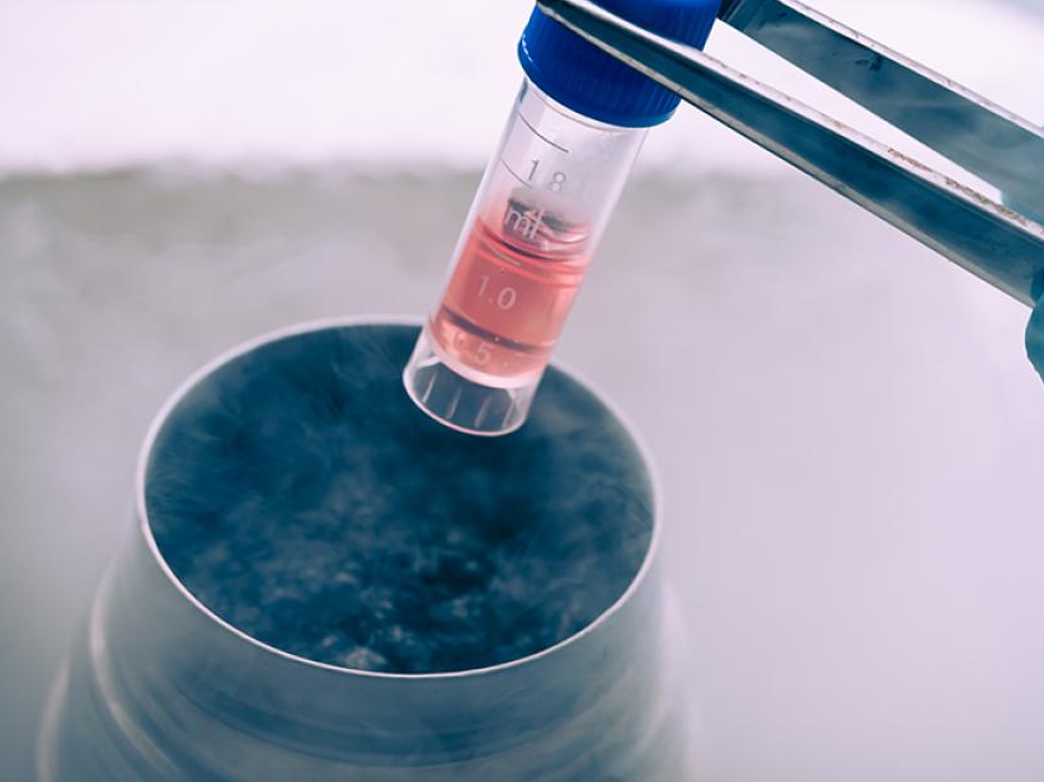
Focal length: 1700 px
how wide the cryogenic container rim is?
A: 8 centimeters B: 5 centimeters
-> B
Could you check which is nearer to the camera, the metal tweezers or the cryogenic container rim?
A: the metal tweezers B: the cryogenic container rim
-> B
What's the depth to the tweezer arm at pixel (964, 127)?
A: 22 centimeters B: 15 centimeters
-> B
